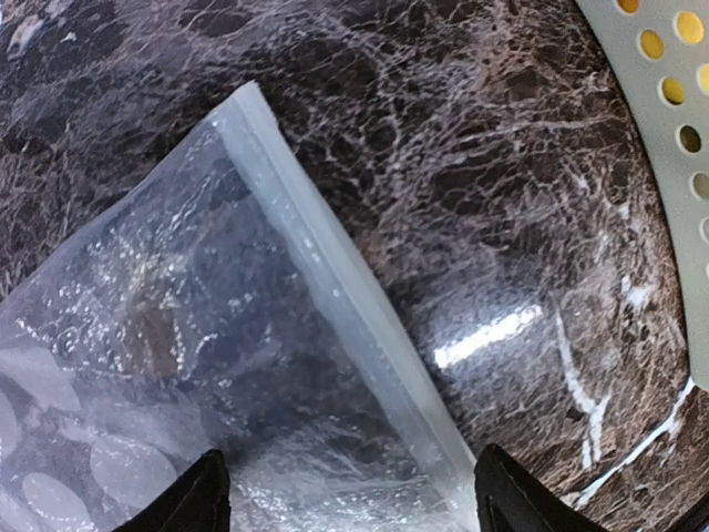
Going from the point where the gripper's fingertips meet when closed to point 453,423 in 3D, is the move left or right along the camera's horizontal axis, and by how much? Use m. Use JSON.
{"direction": "right", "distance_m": 0.029}

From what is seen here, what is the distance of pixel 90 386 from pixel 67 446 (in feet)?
0.095

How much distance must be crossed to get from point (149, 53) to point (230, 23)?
2.4 cm

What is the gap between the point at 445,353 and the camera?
9.9 centimetres

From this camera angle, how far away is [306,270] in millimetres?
93

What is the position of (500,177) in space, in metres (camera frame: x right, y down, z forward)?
(0.042, -0.024, 0.095)

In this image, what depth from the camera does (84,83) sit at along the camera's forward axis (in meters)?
0.081

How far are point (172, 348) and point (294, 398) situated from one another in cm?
3.5

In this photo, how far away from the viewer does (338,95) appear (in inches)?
3.50

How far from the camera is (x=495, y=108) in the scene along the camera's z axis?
0.093 meters

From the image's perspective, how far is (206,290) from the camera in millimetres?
92

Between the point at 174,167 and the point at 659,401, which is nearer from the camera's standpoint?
the point at 174,167

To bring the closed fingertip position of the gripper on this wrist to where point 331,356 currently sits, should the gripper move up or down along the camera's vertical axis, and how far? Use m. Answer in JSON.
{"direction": "up", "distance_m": 0.031}

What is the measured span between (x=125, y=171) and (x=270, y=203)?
1.60 inches

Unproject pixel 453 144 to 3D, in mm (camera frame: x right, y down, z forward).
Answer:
(28, -32, 93)

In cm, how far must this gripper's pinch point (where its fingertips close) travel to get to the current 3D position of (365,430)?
1.2

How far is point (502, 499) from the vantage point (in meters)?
0.075

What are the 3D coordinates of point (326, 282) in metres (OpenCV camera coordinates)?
(-0.005, 0.004, 0.094)

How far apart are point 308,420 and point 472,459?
5.4cm

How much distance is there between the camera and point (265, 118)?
8.8cm

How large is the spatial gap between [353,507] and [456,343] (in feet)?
0.200

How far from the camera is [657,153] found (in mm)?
91

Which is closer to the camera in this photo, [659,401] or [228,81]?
[228,81]

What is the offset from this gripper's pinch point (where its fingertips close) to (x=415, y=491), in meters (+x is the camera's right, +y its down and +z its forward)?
(0.020, 0.016, 0.012)
